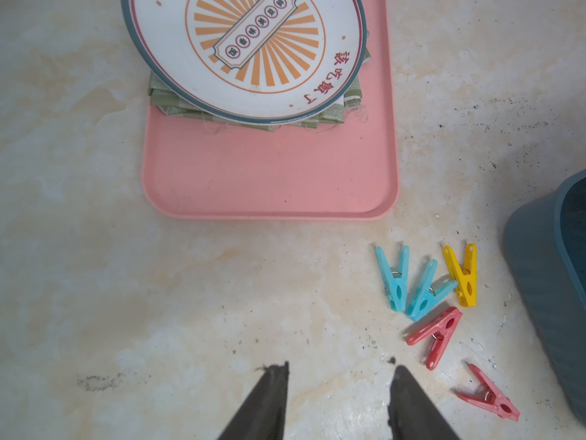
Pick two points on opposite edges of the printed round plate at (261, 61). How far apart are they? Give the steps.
Physical size ≈ 17.3 cm
Edge pixels: (146, 62), (361, 62)
Size in pixels = 361 − 146 = 215 px
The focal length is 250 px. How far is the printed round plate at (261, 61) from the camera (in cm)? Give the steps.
Distance = focal length × physical size / size in pixels = 250 × 17.3 / 215 = 20.1 cm
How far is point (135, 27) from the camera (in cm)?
18.4
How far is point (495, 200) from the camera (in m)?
0.256
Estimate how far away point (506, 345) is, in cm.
23.2
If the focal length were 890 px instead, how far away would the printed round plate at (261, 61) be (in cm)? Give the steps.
Distance = focal length × physical size / size in pixels = 890 × 17.3 / 215 = 71.6 cm
